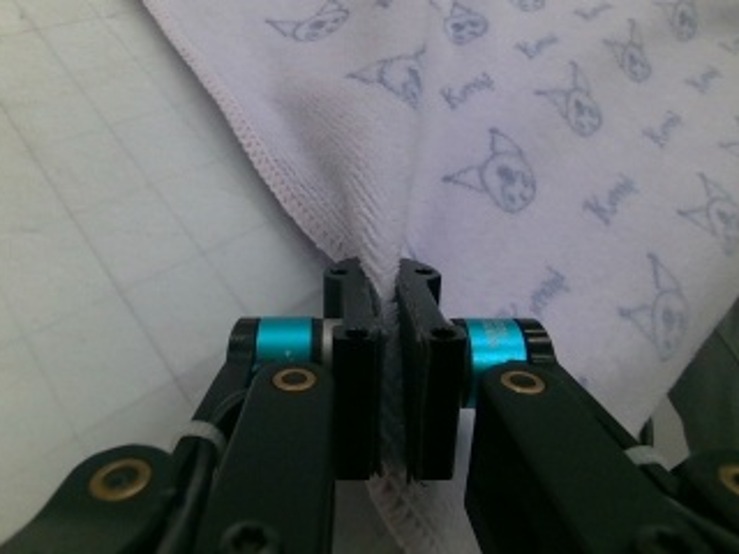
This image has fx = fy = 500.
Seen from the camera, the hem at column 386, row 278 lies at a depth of 9.9 cm.
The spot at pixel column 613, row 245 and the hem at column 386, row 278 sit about 7.1 cm from each other.
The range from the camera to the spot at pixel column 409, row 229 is 11.8 cm.
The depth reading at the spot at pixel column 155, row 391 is 9.6 cm.
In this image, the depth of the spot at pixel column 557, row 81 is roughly 17.7 cm.
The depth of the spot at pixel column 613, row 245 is 13.6 cm.
